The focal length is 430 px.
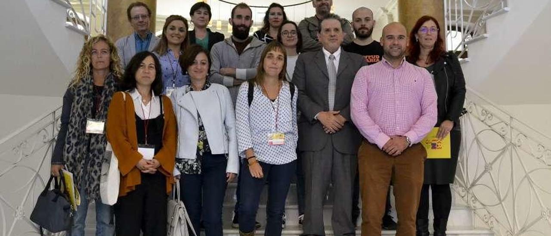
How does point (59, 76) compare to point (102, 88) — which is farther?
point (59, 76)

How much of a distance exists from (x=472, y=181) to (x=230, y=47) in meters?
2.67

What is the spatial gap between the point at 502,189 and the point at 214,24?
9.44 metres

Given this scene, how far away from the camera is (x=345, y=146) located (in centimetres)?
291

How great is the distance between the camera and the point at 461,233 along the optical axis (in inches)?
133

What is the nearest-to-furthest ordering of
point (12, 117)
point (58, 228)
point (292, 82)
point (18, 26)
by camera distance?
point (58, 228), point (292, 82), point (18, 26), point (12, 117)

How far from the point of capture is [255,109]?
9.45 ft

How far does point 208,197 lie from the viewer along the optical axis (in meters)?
2.78

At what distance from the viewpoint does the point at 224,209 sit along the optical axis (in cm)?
364

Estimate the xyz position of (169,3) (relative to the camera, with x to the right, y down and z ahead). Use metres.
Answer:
(-3.06, -3.30, 12.42)

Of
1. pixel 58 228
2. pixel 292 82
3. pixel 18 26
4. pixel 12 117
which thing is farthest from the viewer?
pixel 12 117

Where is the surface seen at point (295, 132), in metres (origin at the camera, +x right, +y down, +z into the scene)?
(0.14, 0.10, 2.93)

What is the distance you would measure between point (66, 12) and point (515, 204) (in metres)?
4.31

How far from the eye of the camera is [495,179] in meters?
5.06

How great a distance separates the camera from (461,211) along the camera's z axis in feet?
11.9

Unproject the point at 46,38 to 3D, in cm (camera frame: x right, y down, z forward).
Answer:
(-205, -71, 385)

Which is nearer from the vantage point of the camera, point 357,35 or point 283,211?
point 283,211

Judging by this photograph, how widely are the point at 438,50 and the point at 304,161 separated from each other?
52.1 inches

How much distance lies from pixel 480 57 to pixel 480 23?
38 centimetres

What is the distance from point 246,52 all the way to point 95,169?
1519 mm

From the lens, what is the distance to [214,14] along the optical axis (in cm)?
1328

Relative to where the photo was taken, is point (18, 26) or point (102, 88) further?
point (18, 26)

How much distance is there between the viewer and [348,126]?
9.71 ft
